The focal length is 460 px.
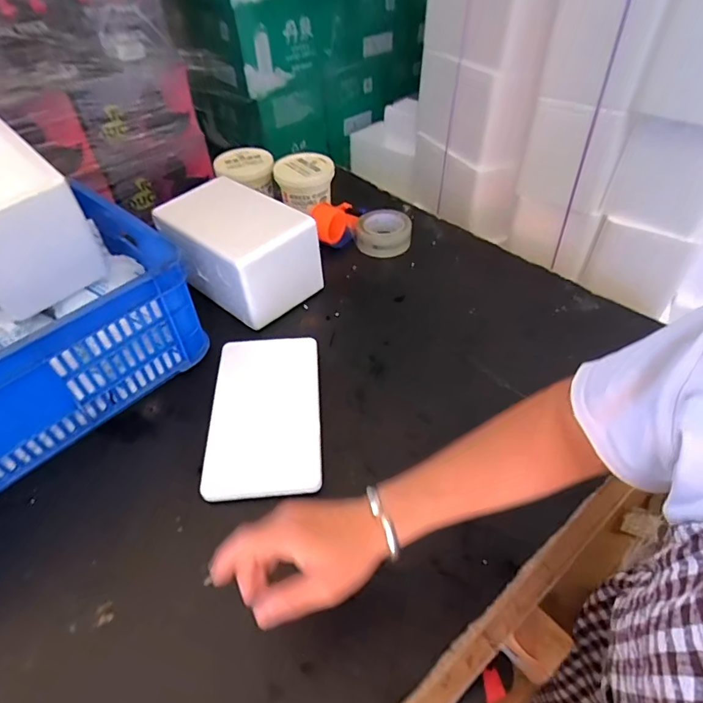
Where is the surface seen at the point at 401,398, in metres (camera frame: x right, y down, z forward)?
(0.073, 0.069, 0.672)

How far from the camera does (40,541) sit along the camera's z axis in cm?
53.9

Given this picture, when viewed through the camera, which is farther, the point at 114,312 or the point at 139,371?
the point at 139,371

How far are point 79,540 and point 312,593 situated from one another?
0.349 meters

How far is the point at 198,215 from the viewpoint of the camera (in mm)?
808

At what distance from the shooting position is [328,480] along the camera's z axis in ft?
1.872

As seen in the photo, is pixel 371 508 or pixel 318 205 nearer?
pixel 371 508

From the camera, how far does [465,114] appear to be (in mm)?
1048

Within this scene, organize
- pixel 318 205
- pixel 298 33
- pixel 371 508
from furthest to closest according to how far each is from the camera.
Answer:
pixel 298 33 > pixel 318 205 > pixel 371 508

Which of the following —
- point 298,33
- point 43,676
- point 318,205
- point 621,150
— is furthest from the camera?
point 298,33

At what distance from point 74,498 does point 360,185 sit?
2.999 ft

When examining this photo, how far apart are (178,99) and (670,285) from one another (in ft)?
3.602

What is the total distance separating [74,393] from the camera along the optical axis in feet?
1.927

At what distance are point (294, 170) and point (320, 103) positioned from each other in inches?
22.96

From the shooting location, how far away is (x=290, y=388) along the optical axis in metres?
0.660

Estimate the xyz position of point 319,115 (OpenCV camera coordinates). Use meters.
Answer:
(-0.094, -0.695, 1.345)

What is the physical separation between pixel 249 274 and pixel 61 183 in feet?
0.827

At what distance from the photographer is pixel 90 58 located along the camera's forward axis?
0.887m

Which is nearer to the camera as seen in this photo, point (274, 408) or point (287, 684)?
point (287, 684)

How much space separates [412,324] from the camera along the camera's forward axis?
0.788m

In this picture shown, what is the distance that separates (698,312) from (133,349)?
0.614m

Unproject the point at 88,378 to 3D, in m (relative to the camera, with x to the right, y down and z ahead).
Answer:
(-0.340, 0.035, 0.592)

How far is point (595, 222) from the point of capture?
865 mm
